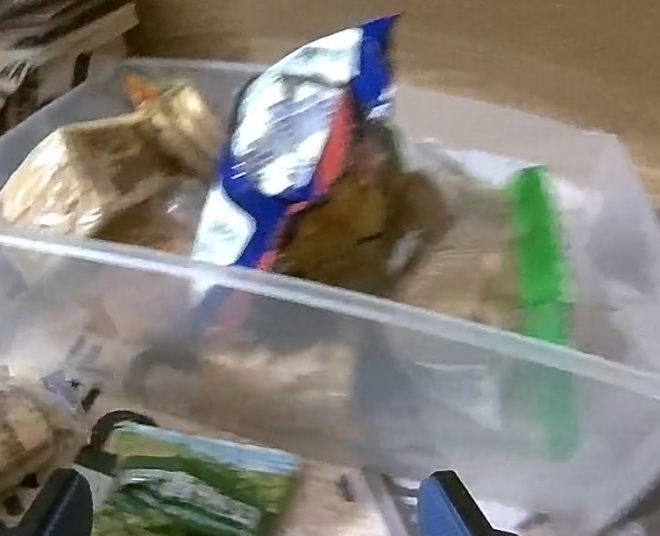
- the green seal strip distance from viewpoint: 12 centimetres.
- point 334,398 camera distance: 15 centimetres.
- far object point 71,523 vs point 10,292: Point 10,292.
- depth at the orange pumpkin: Not found.
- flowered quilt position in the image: Not visible.
